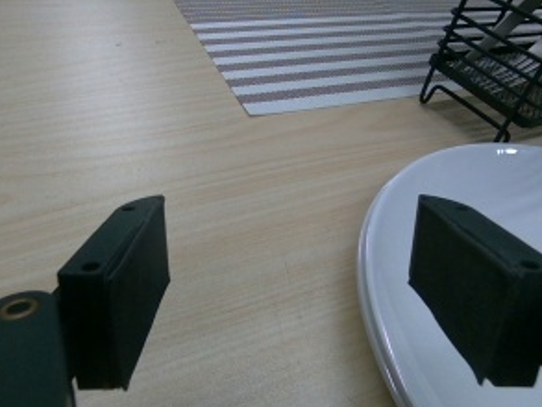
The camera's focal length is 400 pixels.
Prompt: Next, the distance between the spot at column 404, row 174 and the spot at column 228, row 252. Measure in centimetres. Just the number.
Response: 8.7

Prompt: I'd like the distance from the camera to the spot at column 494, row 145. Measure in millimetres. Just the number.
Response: 210

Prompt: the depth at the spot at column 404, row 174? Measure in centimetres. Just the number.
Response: 18.5

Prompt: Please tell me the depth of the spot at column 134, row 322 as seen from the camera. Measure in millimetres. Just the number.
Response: 78

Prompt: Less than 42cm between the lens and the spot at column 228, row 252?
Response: yes

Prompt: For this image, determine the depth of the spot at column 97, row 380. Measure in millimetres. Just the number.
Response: 71

